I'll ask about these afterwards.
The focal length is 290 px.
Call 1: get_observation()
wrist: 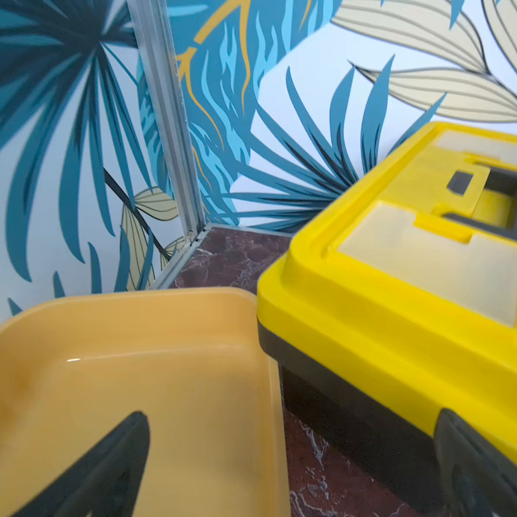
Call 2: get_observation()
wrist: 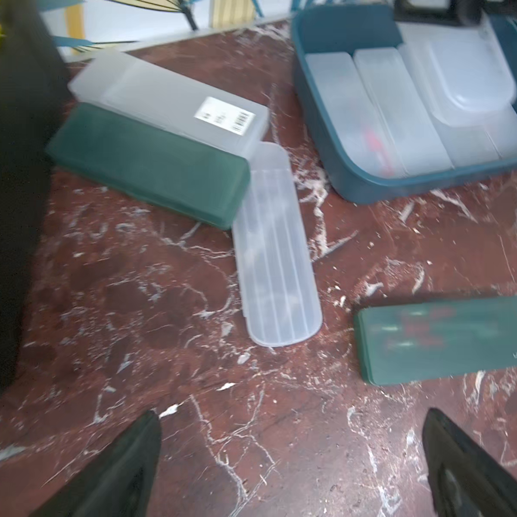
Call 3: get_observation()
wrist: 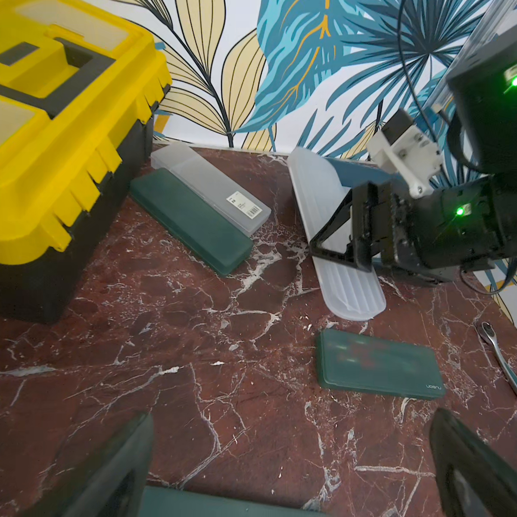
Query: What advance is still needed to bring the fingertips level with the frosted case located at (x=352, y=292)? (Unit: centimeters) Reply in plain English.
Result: The forward distance from the fingertips along the tool axis to the frosted case located at (x=352, y=292) is 18.9 cm.
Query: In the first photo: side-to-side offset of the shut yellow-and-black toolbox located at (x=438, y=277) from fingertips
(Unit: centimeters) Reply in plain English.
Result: In the left-right direction, the shut yellow-and-black toolbox located at (x=438, y=277) is displaced from the claw by 8.1 cm right.
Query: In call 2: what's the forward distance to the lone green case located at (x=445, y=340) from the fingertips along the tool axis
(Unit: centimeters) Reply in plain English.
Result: The lone green case located at (x=445, y=340) lies ahead of the gripper tips, along the gripper axis, by 17.0 cm.
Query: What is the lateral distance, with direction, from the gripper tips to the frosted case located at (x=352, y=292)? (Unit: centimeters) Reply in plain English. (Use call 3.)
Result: Taken left-right from the claw, the frosted case located at (x=352, y=292) is located 6.4 cm right.
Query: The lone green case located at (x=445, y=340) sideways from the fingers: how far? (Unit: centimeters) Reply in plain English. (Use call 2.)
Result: To be in line with the lone green case located at (x=445, y=340), the fingertips should slide 16.1 cm right.
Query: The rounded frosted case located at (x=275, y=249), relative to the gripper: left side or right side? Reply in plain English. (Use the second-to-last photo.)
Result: Relative to the gripper, the rounded frosted case located at (x=275, y=249) is on the left.
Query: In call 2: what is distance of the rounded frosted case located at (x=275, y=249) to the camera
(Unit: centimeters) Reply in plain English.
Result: In camera coordinates, the rounded frosted case located at (x=275, y=249) has a depth of 31.4 cm.
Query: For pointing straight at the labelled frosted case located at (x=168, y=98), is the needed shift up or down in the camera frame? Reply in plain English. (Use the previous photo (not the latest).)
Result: The gripper, to aim squarely at the labelled frosted case located at (x=168, y=98), must move in the image up.
